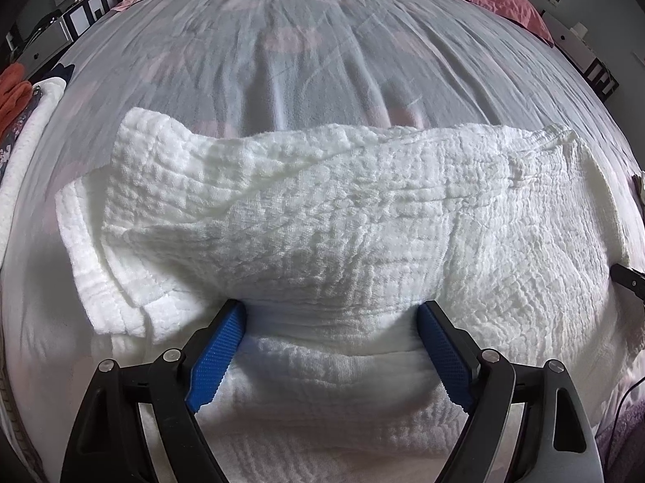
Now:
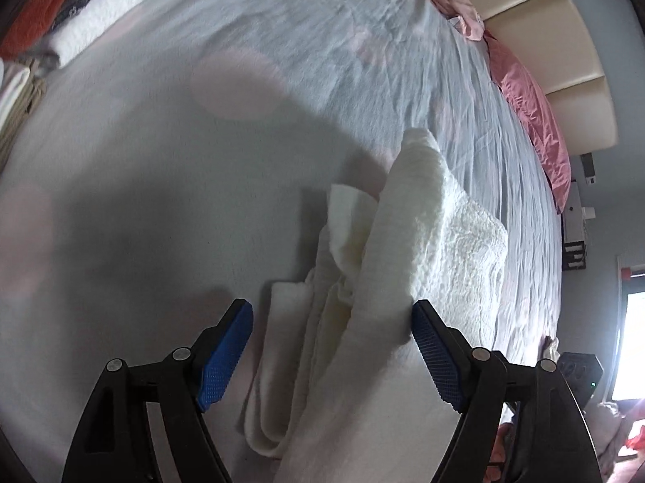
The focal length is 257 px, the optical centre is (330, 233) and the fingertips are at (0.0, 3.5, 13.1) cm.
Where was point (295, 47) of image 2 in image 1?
[93, 131]
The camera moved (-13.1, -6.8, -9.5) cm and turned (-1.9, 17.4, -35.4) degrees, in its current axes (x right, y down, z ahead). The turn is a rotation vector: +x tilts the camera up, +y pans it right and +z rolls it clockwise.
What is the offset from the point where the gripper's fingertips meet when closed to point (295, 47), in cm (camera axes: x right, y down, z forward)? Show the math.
Match in image 1: (93, 131)
Lens distortion: too large to triangulate
Depth by eye: about 18.1 cm
Right of the camera: about -3.1 cm
Down from the camera: about -16.3 cm
Offset = (right, down, depth) - fingertips = (-3.1, -16.3, 18.1) - (0.0, 3.5, 13.1) = (-3.1, -19.8, 5.0) cm
Would the fingertips close on that exact spot? no
